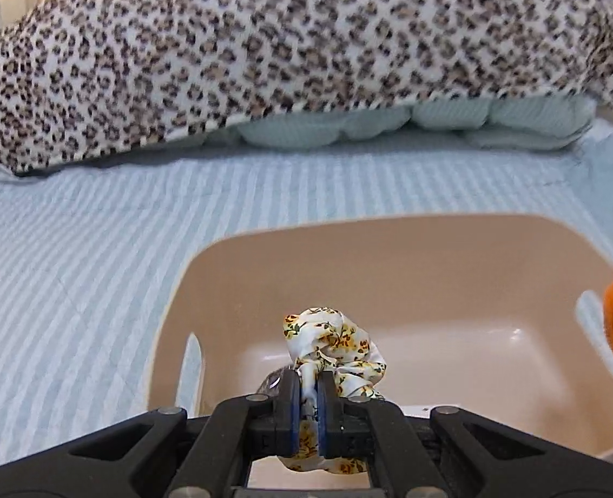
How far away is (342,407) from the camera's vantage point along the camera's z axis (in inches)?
4.11

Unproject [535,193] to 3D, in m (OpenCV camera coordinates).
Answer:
(0.338, -0.088, 0.529)

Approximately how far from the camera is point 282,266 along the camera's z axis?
11.76 inches

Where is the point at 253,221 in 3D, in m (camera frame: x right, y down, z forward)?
(-0.064, -0.034, 0.490)

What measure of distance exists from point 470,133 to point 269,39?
0.402 metres

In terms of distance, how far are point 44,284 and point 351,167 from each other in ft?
1.479

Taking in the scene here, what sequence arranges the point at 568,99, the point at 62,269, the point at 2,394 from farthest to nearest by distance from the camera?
the point at 568,99
the point at 62,269
the point at 2,394

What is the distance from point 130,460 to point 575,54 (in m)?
0.748

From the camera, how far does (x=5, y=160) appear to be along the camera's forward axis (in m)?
0.591

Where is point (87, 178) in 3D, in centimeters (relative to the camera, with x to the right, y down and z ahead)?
(-36.4, -12.4, 60.2)

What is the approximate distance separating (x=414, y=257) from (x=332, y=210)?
21.5cm

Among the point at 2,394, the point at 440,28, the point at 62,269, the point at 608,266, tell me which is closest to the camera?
the point at 608,266

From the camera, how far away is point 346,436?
8.9 centimetres

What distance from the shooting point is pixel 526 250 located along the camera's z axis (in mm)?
299

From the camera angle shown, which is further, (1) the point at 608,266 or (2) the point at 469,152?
(2) the point at 469,152

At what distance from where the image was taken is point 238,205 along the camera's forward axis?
52.1 cm

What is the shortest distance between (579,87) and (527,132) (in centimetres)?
14.7

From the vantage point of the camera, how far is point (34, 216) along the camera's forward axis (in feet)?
1.751

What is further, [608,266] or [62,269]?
[62,269]

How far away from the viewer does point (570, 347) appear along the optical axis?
271 mm

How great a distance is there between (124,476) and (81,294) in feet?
1.268

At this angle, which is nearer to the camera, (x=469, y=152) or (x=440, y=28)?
(x=440, y=28)

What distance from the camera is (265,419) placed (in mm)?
95
